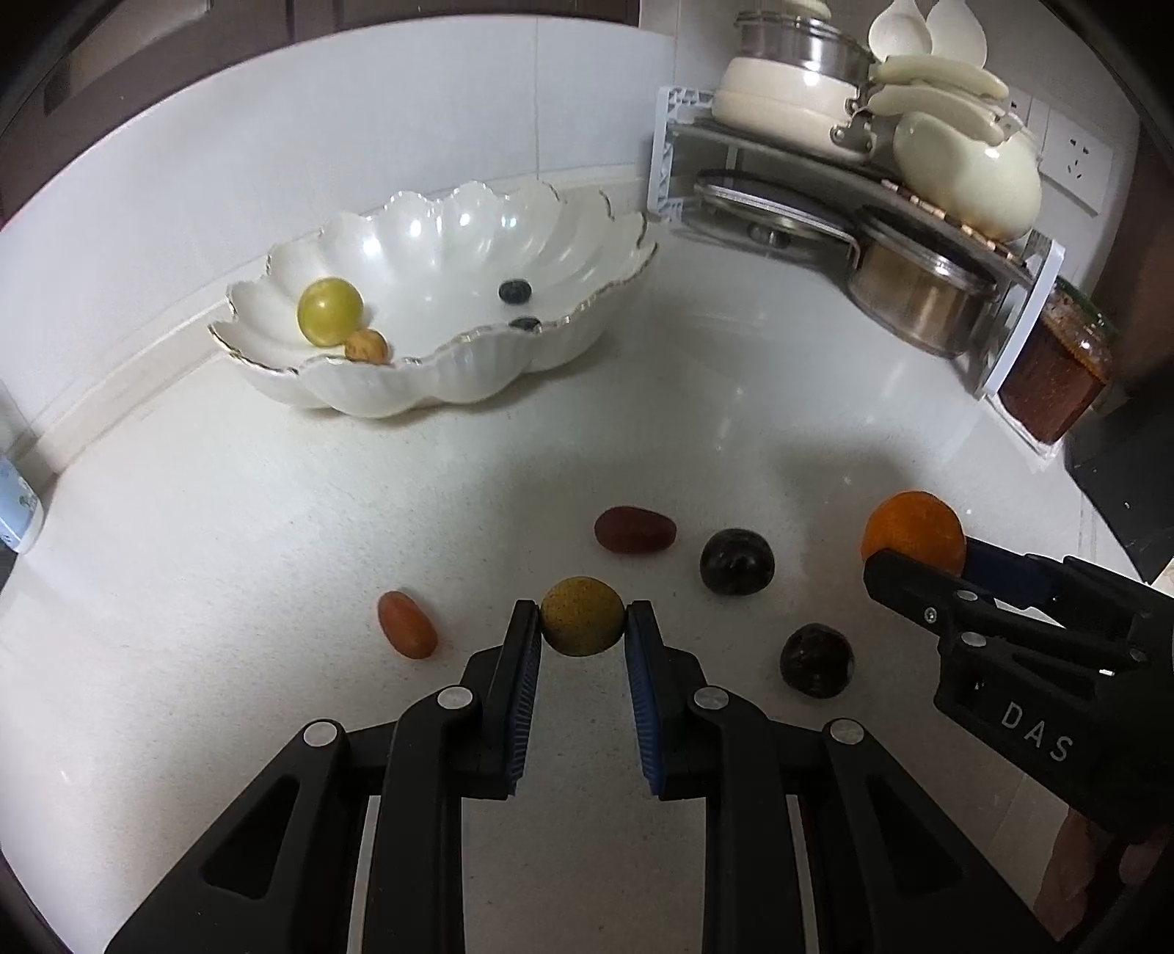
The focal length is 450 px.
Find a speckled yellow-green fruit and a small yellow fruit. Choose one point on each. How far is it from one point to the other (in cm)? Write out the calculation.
Speckled yellow-green fruit: pixel (580, 607), depth ≈ 11.3 cm
Small yellow fruit: pixel (365, 346), depth ≈ 22.9 cm
Gap across the image ≈ 17.0 cm
Depth gap = 22.9 - 11.3 = 11.6 cm
Distance = √(gap across the image² + depth gap²) = √(17.0² + 11.6²) = 20.6 cm
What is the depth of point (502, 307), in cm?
28.6
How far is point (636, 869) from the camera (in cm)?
10.9
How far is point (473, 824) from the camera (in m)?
0.117
